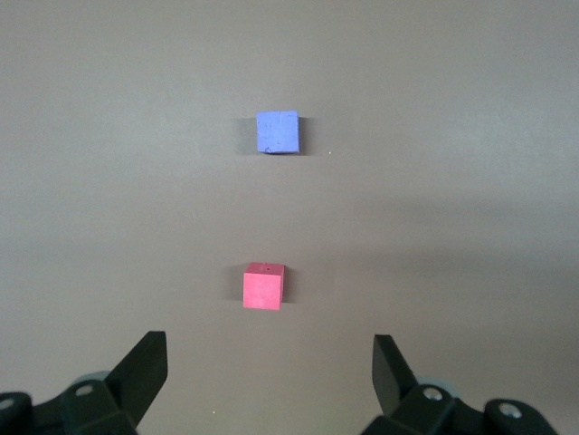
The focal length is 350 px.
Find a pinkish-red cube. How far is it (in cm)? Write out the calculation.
Position in the image: (262, 276)
Endpoints: (261, 308), (264, 262)
Span in the image = √((264 - 261)² + (308 - 262)²) = 46 px
Physical span ≈ 7.9 cm
Depth = focal length · physical span / span in the image = 350 · 7.9 / 46 = 60.1 cm
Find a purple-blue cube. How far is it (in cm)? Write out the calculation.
Position in the image: (278, 127)
Endpoints: (257, 131), (298, 131)
Span in the image = 298 - 257 = 41 px
Physical span ≈ 6.1 cm
Depth = focal length · physical span / span in the image = 350 · 6.1 / 41 = 52.1 cm
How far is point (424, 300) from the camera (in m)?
0.613
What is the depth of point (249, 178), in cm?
59.6
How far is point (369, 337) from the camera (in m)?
0.629
